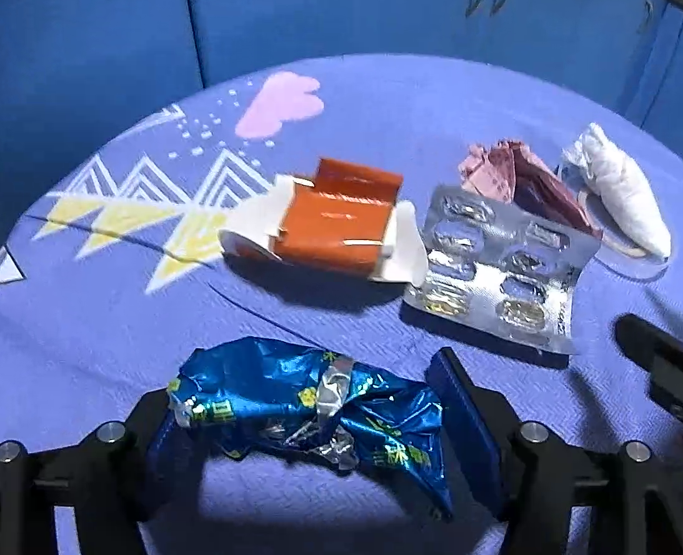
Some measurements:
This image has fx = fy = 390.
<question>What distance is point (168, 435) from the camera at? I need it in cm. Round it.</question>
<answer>8 centimetres.</answer>
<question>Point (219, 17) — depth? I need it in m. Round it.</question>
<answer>0.26 metres.</answer>
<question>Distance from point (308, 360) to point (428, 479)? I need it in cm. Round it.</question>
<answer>4 centimetres.</answer>
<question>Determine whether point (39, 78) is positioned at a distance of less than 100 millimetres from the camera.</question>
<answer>No.</answer>
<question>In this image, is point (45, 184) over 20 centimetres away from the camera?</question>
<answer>Yes.</answer>
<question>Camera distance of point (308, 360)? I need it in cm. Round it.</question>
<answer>10 centimetres.</answer>
